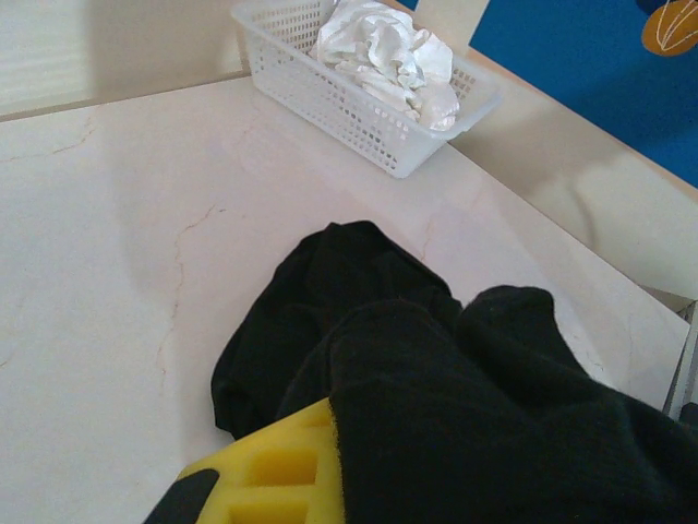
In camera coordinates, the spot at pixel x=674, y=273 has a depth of 0.62 m.
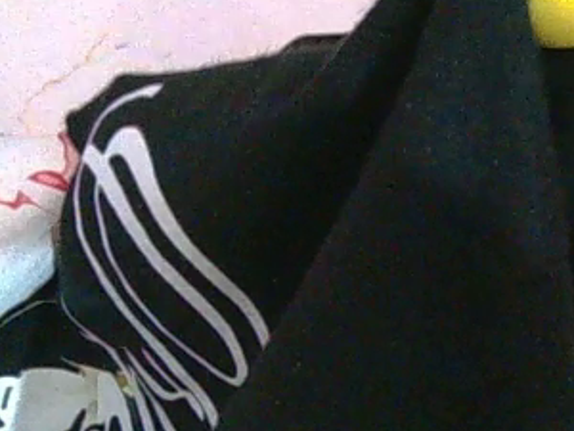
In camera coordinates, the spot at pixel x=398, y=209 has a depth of 0.07 m.
